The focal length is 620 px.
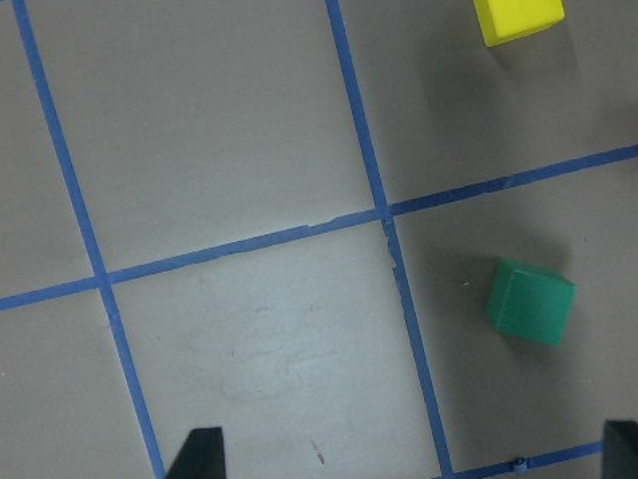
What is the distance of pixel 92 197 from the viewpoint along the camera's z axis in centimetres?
51.6

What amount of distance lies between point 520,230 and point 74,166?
366mm

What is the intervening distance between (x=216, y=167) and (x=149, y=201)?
6.2 cm

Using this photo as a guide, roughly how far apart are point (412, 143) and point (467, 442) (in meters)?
0.258

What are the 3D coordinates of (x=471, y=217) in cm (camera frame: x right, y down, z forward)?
(12.4, -1.8, 49.5)

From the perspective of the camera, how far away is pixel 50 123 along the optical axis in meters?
0.508

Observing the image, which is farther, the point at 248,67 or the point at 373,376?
the point at 373,376

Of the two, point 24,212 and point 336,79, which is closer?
point 336,79

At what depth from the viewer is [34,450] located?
21.95 inches

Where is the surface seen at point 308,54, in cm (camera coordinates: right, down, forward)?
(-0.8, -14.6, 48.3)

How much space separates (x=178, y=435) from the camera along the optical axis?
54.6cm

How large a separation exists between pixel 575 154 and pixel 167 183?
33.0 cm

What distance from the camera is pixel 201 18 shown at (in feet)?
1.590

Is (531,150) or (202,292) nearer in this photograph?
(531,150)

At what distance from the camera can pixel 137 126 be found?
503 mm

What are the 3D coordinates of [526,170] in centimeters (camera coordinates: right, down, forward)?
(16.7, -5.5, 48.6)

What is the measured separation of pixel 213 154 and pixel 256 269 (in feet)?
0.327

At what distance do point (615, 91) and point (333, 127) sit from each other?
0.740 ft

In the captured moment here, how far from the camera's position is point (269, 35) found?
483mm

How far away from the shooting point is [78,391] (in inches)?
21.48

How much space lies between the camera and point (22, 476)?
0.563 meters
